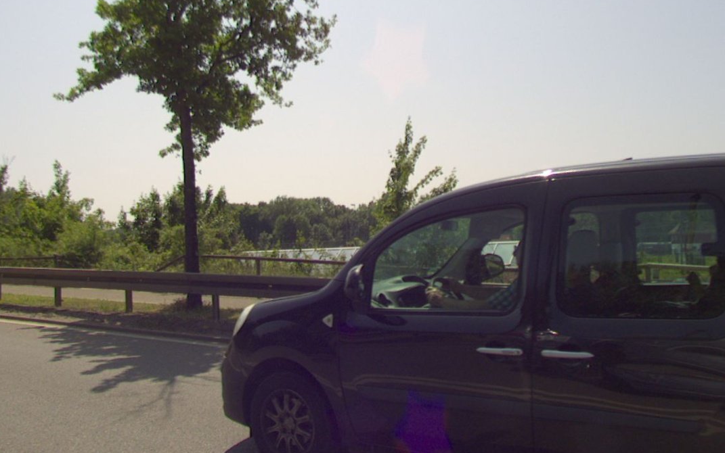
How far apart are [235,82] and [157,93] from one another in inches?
55.7

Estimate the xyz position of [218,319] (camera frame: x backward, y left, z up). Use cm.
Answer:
(-1005, 218, -135)

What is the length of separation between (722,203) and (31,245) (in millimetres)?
21119

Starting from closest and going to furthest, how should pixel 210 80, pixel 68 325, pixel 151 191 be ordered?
1. pixel 68 325
2. pixel 210 80
3. pixel 151 191

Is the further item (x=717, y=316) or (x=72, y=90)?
(x=72, y=90)

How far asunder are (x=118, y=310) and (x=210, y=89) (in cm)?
403

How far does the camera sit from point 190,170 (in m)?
11.3

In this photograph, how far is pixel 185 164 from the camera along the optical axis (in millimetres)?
11239

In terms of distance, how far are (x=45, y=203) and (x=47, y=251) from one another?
129 inches

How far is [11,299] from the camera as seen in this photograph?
14359 millimetres

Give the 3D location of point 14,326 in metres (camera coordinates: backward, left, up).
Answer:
(-10.51, 5.54, -1.56)

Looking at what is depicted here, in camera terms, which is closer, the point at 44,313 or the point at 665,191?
the point at 665,191

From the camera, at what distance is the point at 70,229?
65.4ft

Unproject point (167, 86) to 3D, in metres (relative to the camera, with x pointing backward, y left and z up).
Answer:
(-11.87, 3.50, 2.45)

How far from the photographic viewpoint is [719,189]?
294cm

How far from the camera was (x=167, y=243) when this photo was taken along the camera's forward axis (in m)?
18.7

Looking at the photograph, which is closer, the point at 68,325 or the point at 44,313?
the point at 68,325

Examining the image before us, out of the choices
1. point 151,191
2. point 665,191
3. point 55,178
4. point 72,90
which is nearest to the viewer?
point 665,191

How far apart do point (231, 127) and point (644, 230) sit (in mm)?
11517

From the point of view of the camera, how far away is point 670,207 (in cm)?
306

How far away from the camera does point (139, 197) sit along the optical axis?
894 inches

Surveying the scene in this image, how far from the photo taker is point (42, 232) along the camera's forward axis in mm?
21587

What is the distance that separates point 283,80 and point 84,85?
343cm
